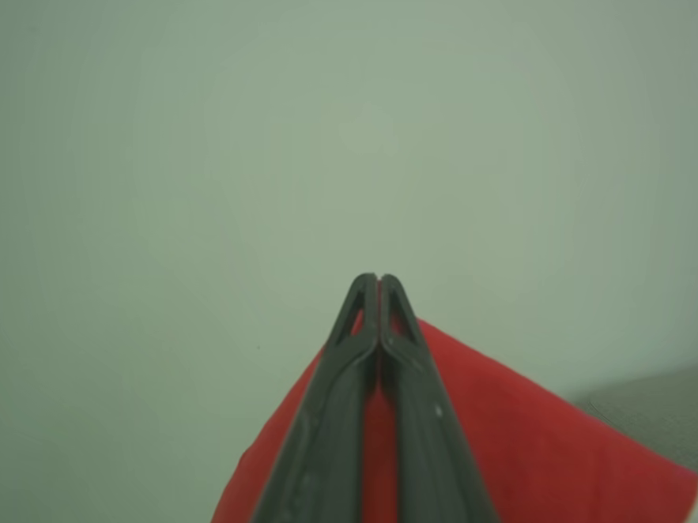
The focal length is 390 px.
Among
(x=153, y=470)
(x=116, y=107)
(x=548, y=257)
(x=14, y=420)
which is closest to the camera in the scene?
(x=116, y=107)

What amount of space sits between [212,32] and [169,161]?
5.64 inches

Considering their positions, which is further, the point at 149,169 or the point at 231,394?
the point at 231,394

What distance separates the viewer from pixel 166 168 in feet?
1.43

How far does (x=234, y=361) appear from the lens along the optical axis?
0.51 meters

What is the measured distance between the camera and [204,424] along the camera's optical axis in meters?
0.52

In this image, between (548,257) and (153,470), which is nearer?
(153,470)

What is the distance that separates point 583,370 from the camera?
0.68 metres

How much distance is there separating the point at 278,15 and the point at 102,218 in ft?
0.96

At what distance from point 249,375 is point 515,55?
0.55 metres

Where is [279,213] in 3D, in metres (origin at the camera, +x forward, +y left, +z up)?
(0.478, 0.083, 0.059)

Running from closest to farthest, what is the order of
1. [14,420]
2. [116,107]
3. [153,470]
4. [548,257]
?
1. [116,107]
2. [14,420]
3. [153,470]
4. [548,257]

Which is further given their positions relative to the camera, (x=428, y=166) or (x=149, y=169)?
(x=428, y=166)

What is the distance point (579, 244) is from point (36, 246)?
736 mm

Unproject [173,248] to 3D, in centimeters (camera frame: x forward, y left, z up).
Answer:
(45.9, 20.3, 1.5)

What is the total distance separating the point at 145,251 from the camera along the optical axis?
45.3 centimetres

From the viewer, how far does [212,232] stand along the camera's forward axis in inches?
18.32

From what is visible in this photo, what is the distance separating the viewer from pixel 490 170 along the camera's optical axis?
1.731 ft

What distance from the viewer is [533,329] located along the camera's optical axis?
2.041 ft

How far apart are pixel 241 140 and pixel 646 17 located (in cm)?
59.9

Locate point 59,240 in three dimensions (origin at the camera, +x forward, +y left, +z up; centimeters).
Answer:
(42.8, 31.4, 2.3)

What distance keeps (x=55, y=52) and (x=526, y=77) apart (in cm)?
54.3

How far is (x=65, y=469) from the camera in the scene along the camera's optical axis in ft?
1.60
